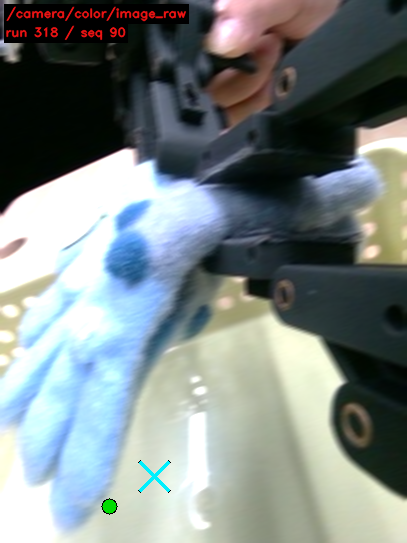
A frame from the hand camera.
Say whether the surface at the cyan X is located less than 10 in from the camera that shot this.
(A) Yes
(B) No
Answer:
(A)
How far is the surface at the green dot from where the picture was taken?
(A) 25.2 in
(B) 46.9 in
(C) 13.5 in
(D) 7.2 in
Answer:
(D)
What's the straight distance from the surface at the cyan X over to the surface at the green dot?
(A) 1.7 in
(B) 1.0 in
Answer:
(B)
